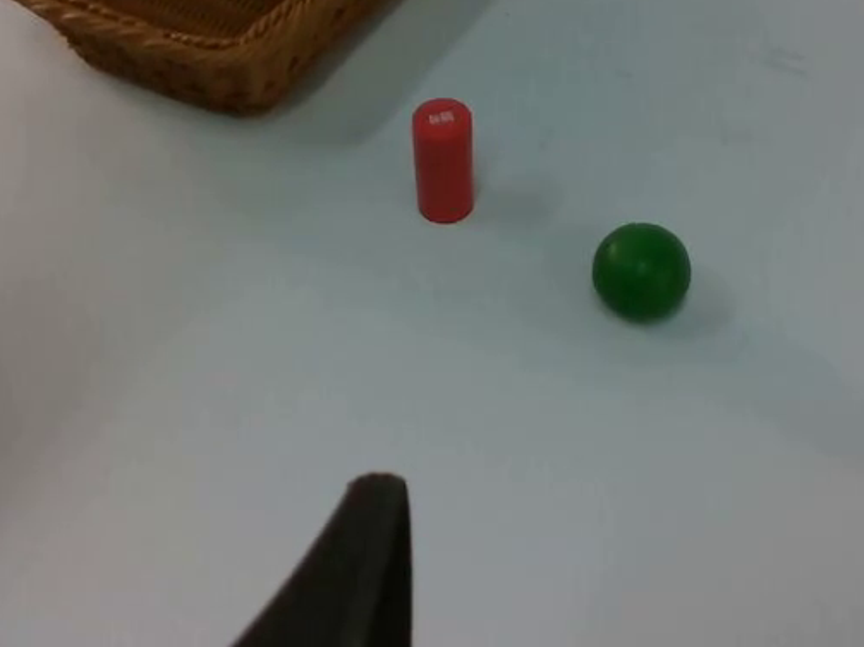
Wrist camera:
[request] Would the green ball have to move rightward in the picture to reach its centre?
[reply] No.
[request] Someone sharing the camera's viewpoint is told to glance toward the green ball. With 12 o'clock straight ahead, should they glance nearer 9 o'clock or 3 o'clock?
[reply] 3 o'clock.
